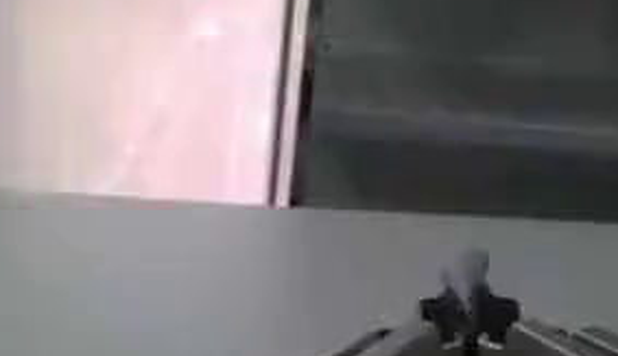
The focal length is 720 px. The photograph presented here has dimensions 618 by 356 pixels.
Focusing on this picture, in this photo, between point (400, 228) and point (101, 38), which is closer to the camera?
point (400, 228)

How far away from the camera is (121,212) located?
1.657 ft

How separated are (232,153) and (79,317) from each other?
131.1cm

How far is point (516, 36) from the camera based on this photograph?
4.617 feet

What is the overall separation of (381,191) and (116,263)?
106.4 centimetres

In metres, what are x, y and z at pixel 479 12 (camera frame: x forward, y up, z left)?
(1.383, 0.330, -0.339)

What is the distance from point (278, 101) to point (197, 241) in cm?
113.6

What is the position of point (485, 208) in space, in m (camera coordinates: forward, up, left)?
(1.511, -0.065, -0.379)

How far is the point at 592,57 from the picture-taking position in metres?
1.44

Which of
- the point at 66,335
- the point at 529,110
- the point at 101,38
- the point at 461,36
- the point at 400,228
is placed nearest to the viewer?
the point at 66,335

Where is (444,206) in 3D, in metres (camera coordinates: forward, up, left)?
(1.500, -0.059, -0.287)

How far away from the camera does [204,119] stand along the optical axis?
1.66 metres

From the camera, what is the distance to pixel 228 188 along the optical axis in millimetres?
1725

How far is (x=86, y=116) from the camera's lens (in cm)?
166.2

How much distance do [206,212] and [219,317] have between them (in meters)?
0.13

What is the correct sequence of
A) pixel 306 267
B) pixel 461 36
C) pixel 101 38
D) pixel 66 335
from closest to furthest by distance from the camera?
pixel 66 335 → pixel 306 267 → pixel 461 36 → pixel 101 38

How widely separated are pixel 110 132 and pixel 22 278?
4.238 ft

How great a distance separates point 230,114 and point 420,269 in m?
1.23

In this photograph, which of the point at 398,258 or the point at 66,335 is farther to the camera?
the point at 398,258

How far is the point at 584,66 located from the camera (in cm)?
144.1

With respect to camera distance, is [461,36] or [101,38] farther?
[101,38]

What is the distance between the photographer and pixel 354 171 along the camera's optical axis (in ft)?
4.77

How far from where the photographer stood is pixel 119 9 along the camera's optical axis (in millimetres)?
1576
